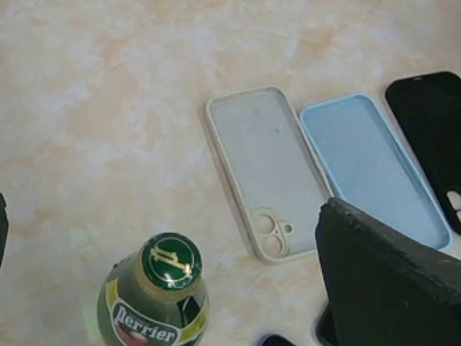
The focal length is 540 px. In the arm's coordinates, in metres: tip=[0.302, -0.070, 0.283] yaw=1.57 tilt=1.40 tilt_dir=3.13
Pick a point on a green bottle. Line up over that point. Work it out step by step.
Green bottle: pixel (152, 297)
Going straight down, the gripper lands at: (146, 290)
Offset right in the image: about 0.003 m
Offset up in the image: about 0.000 m
Image right, in the arm's axes = (cos(yaw), sin(yaw)) = (cos(1.57), sin(1.57)) = (0.001, 1.000)
Image up, in the arm's axes = (-sin(yaw), cos(yaw)) = (-1.000, 0.001)
Move = offset right * image right + offset up * image up = 0.003 * (0.001, 1.000) + 0.000 * (-1.000, 0.001) = (0.000, 0.003) m
New position = tip + move = (0.302, -0.070) + (0.000, 0.003) = (0.302, -0.067) m
Length of the move = sqrt(0.000^2 + 0.003^2) = 0.003 m
Lined up already (within 0.02 m)? 0.003 < 0.02, so yes
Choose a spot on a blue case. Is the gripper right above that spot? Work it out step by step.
Blue case: pixel (369, 168)
Going straight down, the gripper lands at: (146, 290)
Offset right in the image: about 0.194 m
Offset up in the image: about 0.151 m
Image right, in the arm's axes = (cos(yaw), sin(yaw)) = (cos(1.57), sin(1.57)) = (0.001, 1.000)
Image up, in the arm's axes = (-sin(yaw), cos(yaw)) = (-1.000, 0.001)
Move = offset right * image right + offset up * image up = 0.194 * (0.001, 1.000) + 0.151 * (-1.000, 0.001) = (-0.151, 0.194) m
New position = tip + move = (0.302, -0.070) + (-0.151, 0.194) = (0.151, 0.124) m
Length of the move = sqrt((-0.151)^2 + 0.194^2) = 0.246 m
Lined up (within 0.02 m)? 0.246 >= 0.02, so no
